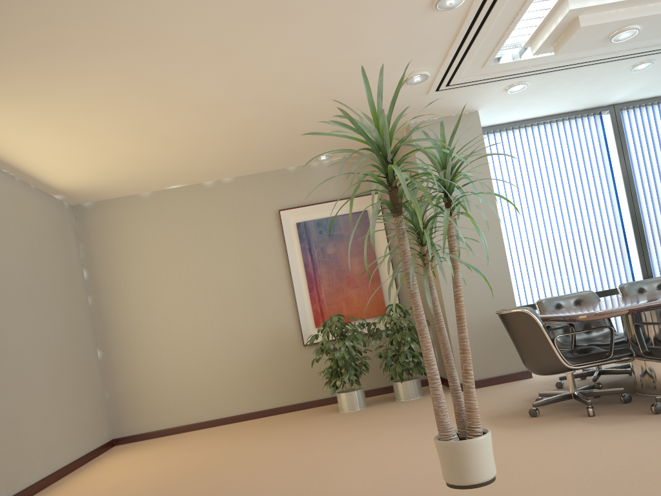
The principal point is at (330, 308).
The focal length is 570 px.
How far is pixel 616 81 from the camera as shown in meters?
6.25

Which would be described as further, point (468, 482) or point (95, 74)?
point (95, 74)

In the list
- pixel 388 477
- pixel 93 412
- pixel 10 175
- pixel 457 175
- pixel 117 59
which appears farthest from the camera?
pixel 93 412

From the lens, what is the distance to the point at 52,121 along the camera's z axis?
15.3 feet

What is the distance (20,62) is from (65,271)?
3.25 meters

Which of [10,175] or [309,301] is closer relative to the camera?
[10,175]

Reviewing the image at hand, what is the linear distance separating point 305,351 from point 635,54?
4.74 meters

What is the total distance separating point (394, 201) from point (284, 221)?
15.6 ft

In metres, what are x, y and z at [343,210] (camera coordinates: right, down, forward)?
(0.17, -1.24, 7.21)

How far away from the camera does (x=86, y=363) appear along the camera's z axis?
668 cm

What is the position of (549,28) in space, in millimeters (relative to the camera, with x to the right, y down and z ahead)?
(1738, -2225, 4528)

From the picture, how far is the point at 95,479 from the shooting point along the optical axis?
16.9ft

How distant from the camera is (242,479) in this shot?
163 inches

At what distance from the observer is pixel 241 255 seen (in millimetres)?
7172

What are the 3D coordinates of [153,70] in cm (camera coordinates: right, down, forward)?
(-129, -173, 414)

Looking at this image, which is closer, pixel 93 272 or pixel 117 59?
pixel 117 59

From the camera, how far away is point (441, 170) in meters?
2.53

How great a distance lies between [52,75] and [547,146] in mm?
5694

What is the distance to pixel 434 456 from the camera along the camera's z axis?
12.5 ft

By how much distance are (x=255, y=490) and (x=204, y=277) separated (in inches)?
153

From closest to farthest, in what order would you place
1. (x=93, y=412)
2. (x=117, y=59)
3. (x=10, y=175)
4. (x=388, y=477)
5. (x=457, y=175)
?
(x=457, y=175) → (x=388, y=477) → (x=117, y=59) → (x=10, y=175) → (x=93, y=412)

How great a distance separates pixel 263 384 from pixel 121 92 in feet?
12.7

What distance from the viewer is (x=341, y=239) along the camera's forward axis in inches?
283
